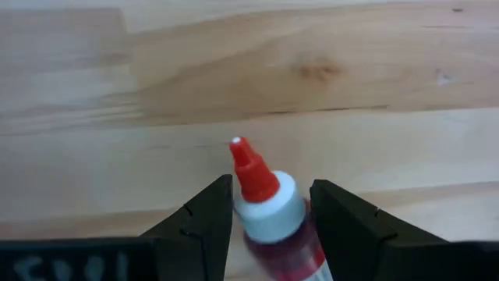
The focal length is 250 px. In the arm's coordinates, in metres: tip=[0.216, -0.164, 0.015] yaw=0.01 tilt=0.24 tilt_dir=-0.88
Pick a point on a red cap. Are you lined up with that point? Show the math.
Red cap: pixel (259, 182)
Going straight down, the gripper lands at: (275, 187)
Offset right in the image ≈ -0.008 m
Offset up in the image ≈ 0.010 m
Image right, in the arm's axes = (cos(yaw), sin(yaw)) = (cos(0.01), sin(0.01)) = (1.000, 0.010)
Image up, in the arm's axes = (-sin(yaw), cos(yaw)) = (-0.010, 1.000)
Move = offset right * image right + offset up * image up = -0.008 * (1.000, 0.010) + 0.010 * (-0.010, 1.000) = (-0.008, 0.010) m
New position = tip + move = (0.216, -0.164) + (-0.008, 0.010) = (0.208, -0.154) m
Distance to move = sqrt((-0.008)^2 + 0.010^2) = 0.013 m
Lined up (within 0.02 m)? 0.013 < 0.02, so yes
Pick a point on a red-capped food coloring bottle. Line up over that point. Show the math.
Red-capped food coloring bottle: pixel (262, 206)
Going straight down, the gripper lands at: (275, 187)
Offset right in the image ≈ -0.008 m
Offset up in the image ≈ 0.001 m
Image right, in the arm's axes = (cos(yaw), sin(yaw)) = (cos(0.01), sin(0.01)) = (1.000, 0.010)
Image up, in the arm's axes = (-sin(yaw), cos(yaw)) = (-0.010, 1.000)
Move = offset right * image right + offset up * image up = -0.008 * (1.000, 0.010) + 0.001 * (-0.010, 1.000) = (-0.008, 0.001) m
New position = tip + move = (0.216, -0.164) + (-0.008, 0.001) = (0.208, -0.163) m
Distance to move = sqrt((-0.008)^2 + 0.001^2) = 0.008 m
Lined up to begin with (within 0.02 m)? 0.008 < 0.02, so yes
